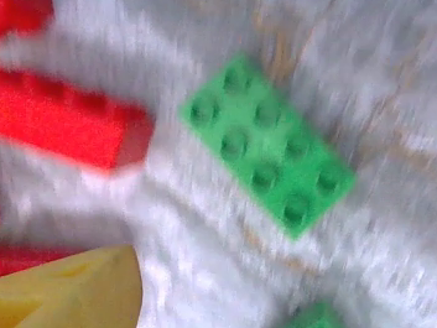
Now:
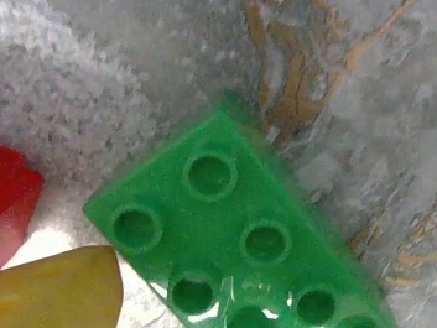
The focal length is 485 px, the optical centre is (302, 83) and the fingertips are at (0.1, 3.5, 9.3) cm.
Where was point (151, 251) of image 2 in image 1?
[210, 127]
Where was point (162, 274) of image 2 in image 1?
[216, 141]
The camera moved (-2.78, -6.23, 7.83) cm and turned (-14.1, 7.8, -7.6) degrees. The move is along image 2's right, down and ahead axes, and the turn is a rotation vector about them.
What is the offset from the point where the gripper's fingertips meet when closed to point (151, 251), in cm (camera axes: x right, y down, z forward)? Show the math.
In image 1: (210, 127)
Lens distortion: small
Without the rotation = (210, 127) rotated by (14.1, -7.8, 7.6) degrees = (141, -11)
Disparity in y = -11 - 251 = -262 px
Pixels from centre = -11 - 83 = -94 px
Depth = (focal length * move down - pixels from centre * move ahead) / disparity = (485 * (-6.23) - (-94) * 7.83) / (-262) = (-3021.55 - (-736.02)) / (-262) = -2285.53 / (-262) = 8.7 cm
Right of the camera = (x - centre x) * depth / focal length = (151 - 302) * 8.7 / 485 = -2.7 cm
Down from the camera = (y - centre y) * depth / focal length = (251 - 83) * 8.7 / 485 = 3.0 cm
From the fingertips = (right, down, depth) - fingertips = (-2.7, 3.0, 8.7) - (0.1, 3.5, 9.3) = (-2.8, -0.5, -0.6) cm
Between the fingers? maybe
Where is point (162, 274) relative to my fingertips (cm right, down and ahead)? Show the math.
In image 1: (216, 141)
Lens distortion: small
Without the rotation = (216, 141) rotated by (14.1, -7.8, 7.6) degrees = (146, 4)
Disparity in y = 4 - 274 = -270 px
Pixels from centre = 4 - 83 = -79 px
Depth = (focal length * move down - pixels from centre * move ahead) / disparity = (485 * (-6.23) - (-79) * 7.83) / (-270) = (-3021.55 - (-618.57)) / (-270) = -2402.98 / (-270) = 8.9 cm
Right of the camera = (x - centre x) * depth / focal length = (162 - 302) * 8.9 / 485 = -2.6 cm
Down from the camera = (y - centre y) * depth / focal length = (274 - 83) * 8.9 / 485 = 3.5 cm
From the fingertips = (right, down, depth) - fingertips = (-2.6, 3.5, 8.9) - (0.1, 3.5, 9.3) = (-2.7, 0.0, -0.4) cm
Between the fingers? maybe
